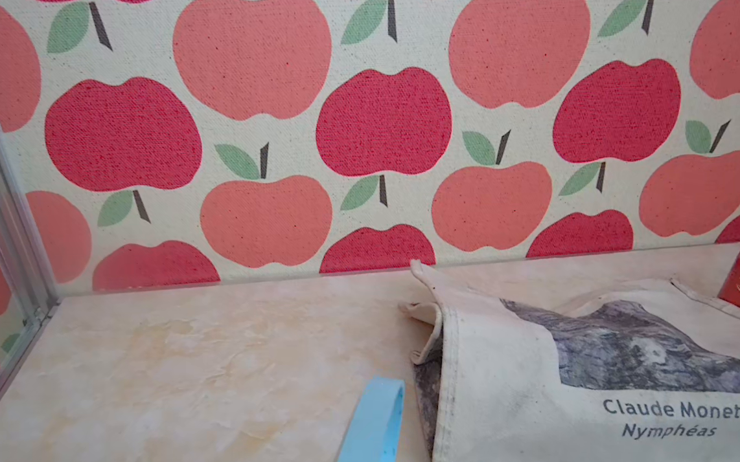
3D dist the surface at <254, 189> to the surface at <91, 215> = 22 centimeters
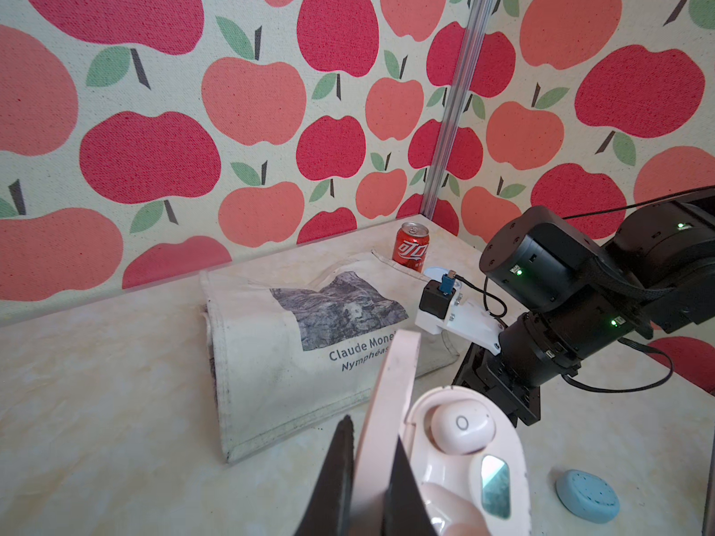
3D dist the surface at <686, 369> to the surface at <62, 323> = 109 centimeters
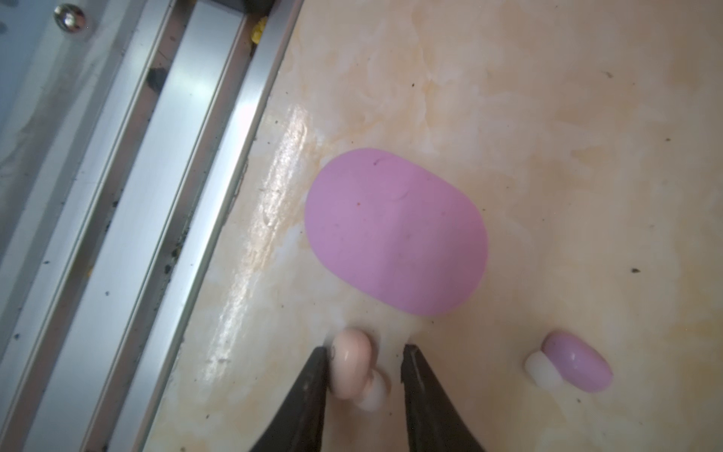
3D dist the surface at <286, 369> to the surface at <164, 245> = 7 centimeters
